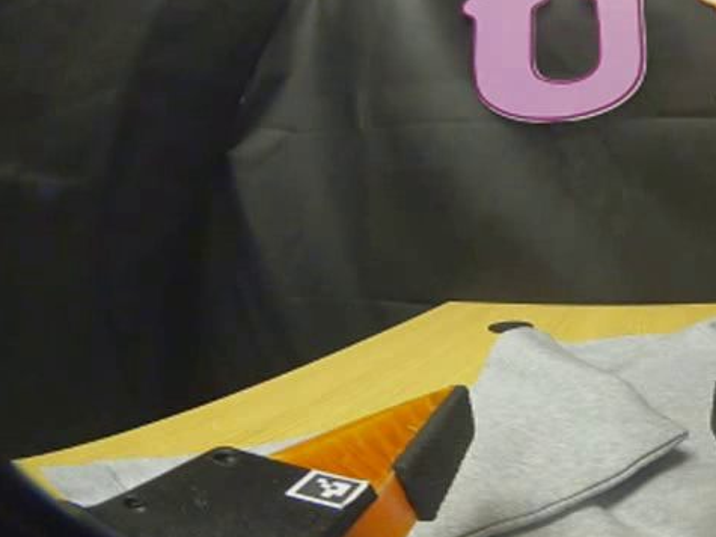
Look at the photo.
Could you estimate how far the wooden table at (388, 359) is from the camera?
46.7 cm
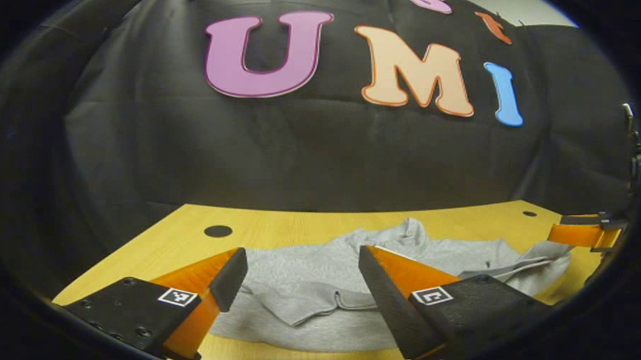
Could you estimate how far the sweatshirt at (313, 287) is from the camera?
23.4 cm
